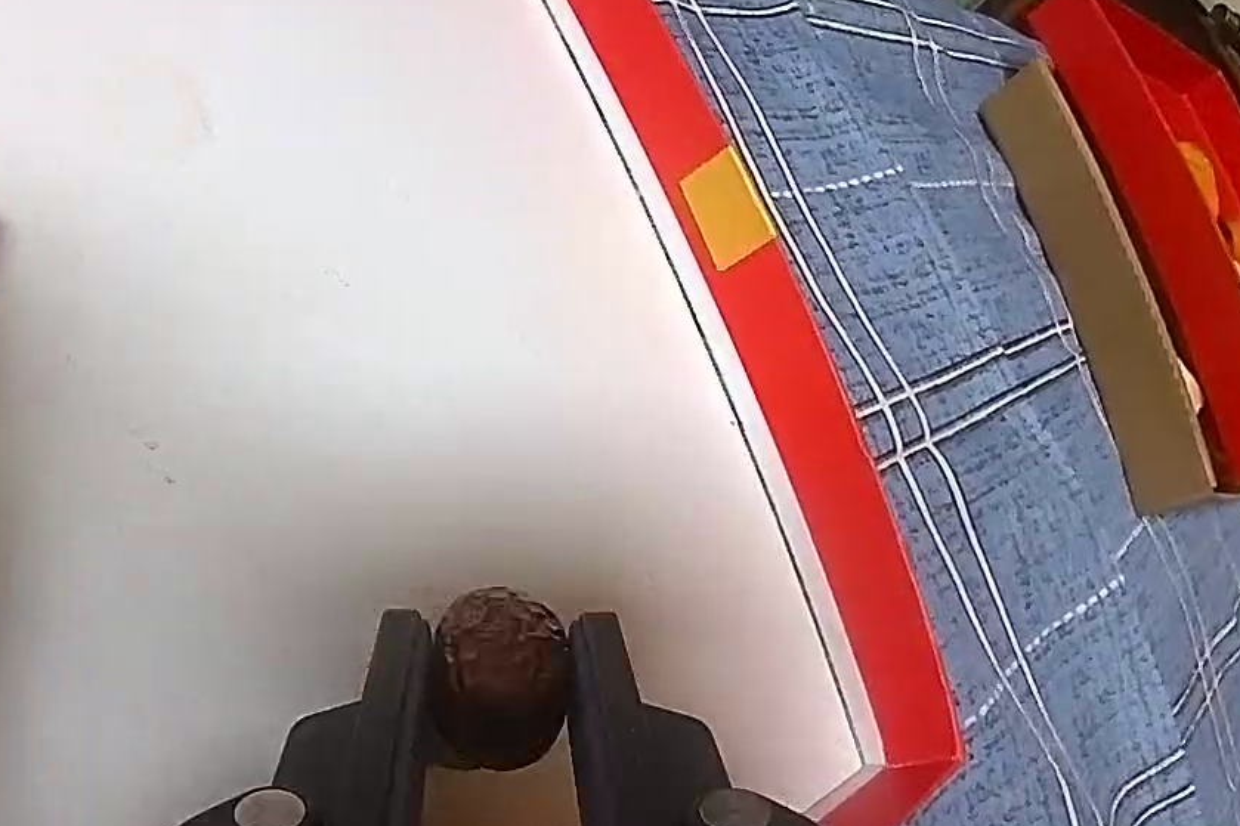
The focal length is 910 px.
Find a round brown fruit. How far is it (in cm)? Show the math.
Position in the image: (500, 705)
Edge pixels: (501, 588), (501, 769)
Span in pixels = 769 − 588 = 181 px
Real span ≈ 2.3 cm
Distance from the camera = focal length × real span / span in pixels = 910 × 2.3 / 181 = 11.6 cm
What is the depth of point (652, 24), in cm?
20.5
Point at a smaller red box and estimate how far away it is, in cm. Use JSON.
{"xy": [1140, 92], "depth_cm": 29.6}
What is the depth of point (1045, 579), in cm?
24.2
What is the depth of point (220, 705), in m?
0.131
